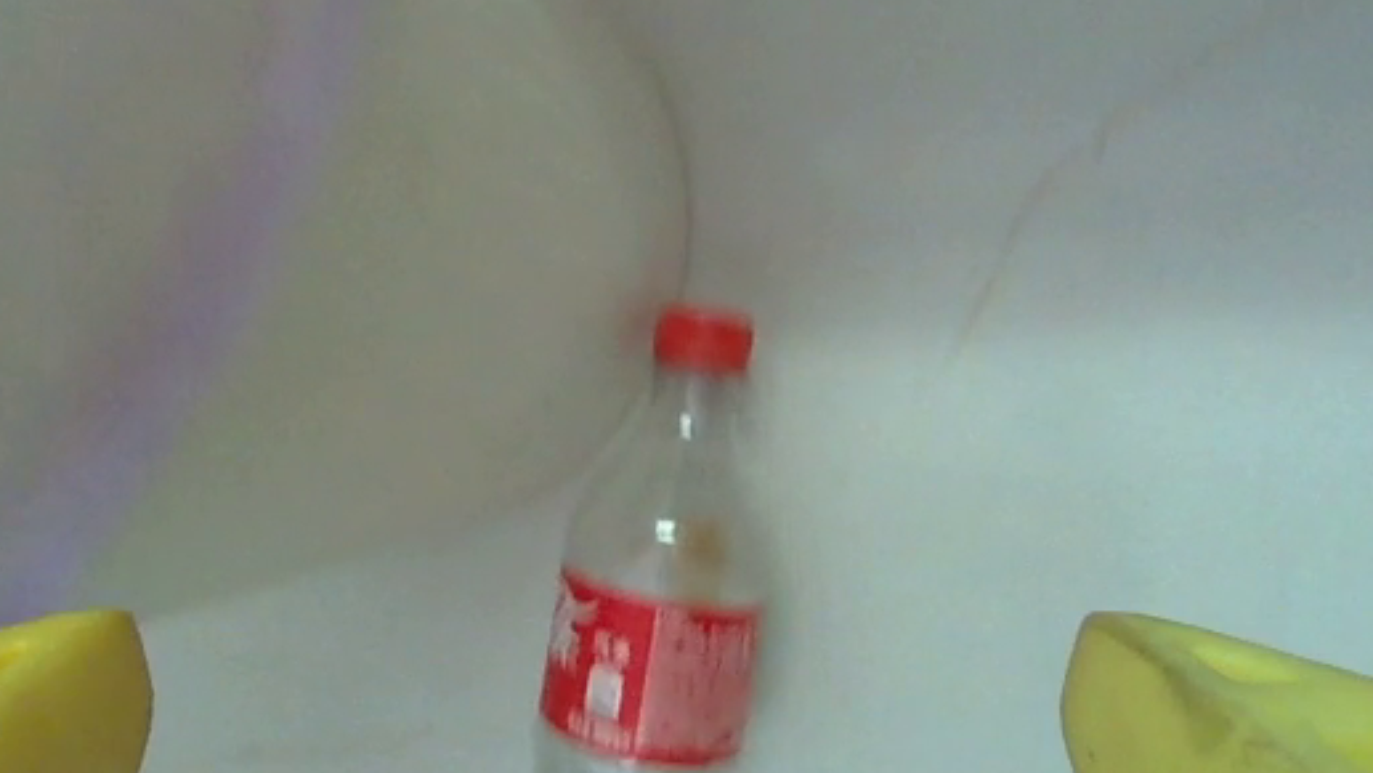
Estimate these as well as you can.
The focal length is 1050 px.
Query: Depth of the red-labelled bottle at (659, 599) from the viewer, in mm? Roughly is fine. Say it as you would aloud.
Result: Two hundred eighty-eight millimetres.
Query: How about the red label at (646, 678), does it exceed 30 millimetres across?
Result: Yes.
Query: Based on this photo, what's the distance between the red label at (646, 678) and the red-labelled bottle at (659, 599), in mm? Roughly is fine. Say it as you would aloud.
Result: Twenty-two millimetres.
